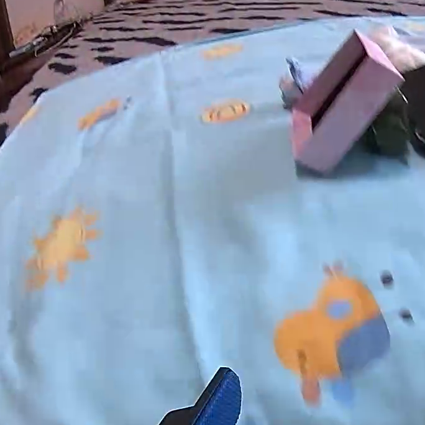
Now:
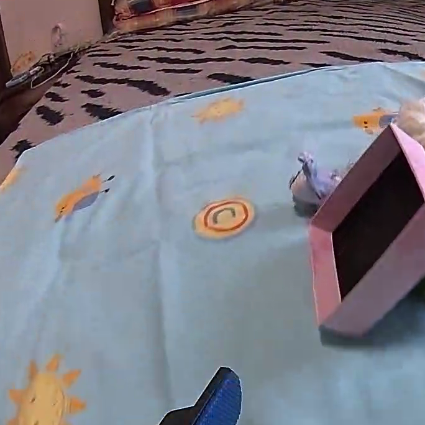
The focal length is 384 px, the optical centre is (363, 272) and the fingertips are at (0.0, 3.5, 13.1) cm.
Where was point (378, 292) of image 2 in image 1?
[338, 129]
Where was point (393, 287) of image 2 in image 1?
[349, 126]
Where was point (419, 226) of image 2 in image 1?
[367, 75]
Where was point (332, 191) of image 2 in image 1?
[312, 84]
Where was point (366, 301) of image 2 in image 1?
[330, 137]
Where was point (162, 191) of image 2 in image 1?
[173, 102]
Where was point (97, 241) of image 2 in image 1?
[117, 139]
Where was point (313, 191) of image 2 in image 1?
[297, 87]
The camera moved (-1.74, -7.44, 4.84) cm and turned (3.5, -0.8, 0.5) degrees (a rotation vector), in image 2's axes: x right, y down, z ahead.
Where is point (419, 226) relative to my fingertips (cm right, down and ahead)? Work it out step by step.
Same point in image 1: (367, 75)
Lens distortion: too large to triangulate
Estimated depth: about 13.6 cm
Right of the camera = (x - centre x) * depth / focal length = (419 - 363) * 13.6 / 384 = 2.0 cm
Down from the camera = (y - centre y) * depth / focal length = (226 - 272) * 13.6 / 384 = -1.6 cm
From the fingertips = (right, down, depth) - fingertips = (2.0, -1.6, 13.6) - (0.0, 3.5, 13.1) = (2.0, -5.1, 0.5) cm
Between the fingers? no
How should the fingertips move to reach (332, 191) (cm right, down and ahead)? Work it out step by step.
Same point in image 1: (312, 84)
Lens distortion: too large to triangulate
Estimated depth: about 22.6 cm
Right of the camera: about -1.9 cm
Down from the camera: about -4.9 cm
From the fingertips = (right, down, depth) - fingertips = (-1.9, -4.9, 22.6) - (0.0, 3.5, 13.1) = (-1.9, -8.4, 9.5) cm
Between the fingers? no
